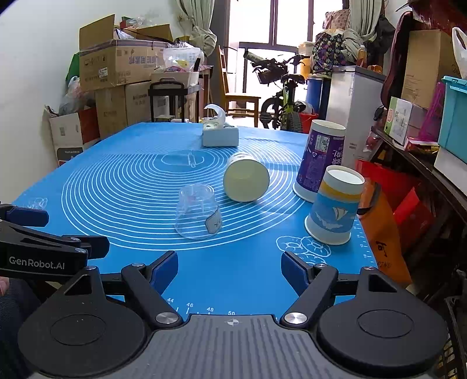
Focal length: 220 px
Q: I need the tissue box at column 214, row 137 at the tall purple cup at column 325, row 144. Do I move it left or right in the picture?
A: Right
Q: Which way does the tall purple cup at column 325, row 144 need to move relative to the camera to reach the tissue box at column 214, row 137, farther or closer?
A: Farther
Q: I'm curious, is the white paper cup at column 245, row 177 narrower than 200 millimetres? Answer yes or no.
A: Yes
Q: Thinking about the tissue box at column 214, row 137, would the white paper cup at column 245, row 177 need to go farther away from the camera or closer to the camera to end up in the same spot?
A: Farther
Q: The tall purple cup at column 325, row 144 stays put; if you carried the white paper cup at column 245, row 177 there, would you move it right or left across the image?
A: Right
